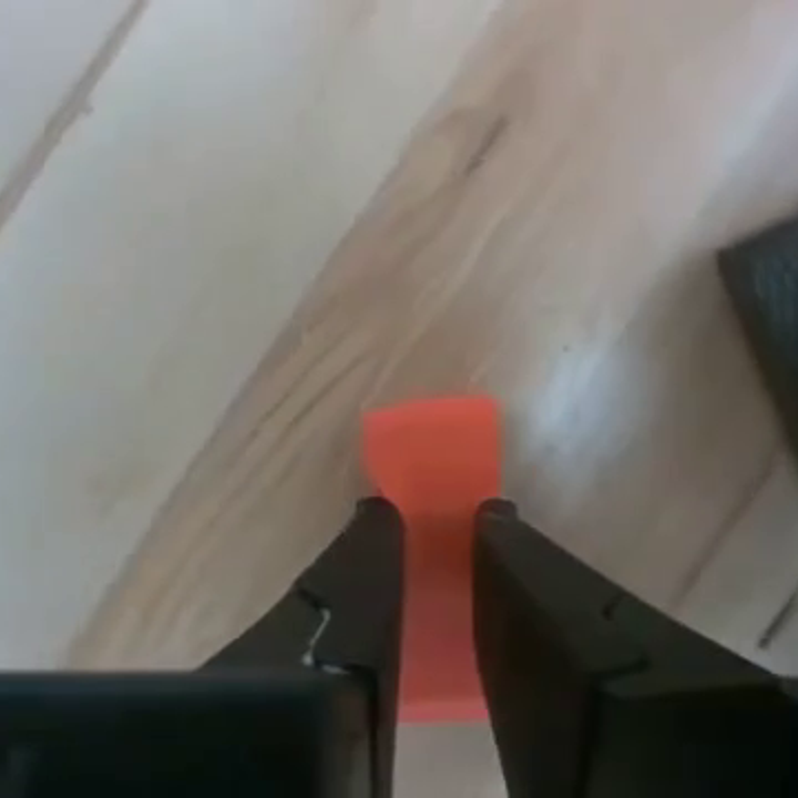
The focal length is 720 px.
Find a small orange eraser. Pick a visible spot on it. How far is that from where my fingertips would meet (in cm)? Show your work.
Where the fingertips would meet: at (435, 526), depth ≈ 10.9 cm
Small orange eraser: at (435, 435), depth ≈ 9.2 cm
Ahead = object depth - fingertip depth = 9.2 - 10.9 = -1.7 cm
Right of the fingertips ≈ -0.2 cm
Down from the fingertips ≈ -1.4 cm
Distance = √(ahead² + right² + down²) = √((-1.7)² + (-0.2)² + (-1.4)²) = 2.2 cm
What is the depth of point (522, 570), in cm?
8.0
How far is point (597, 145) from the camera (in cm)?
8.7
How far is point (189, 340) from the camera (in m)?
0.091
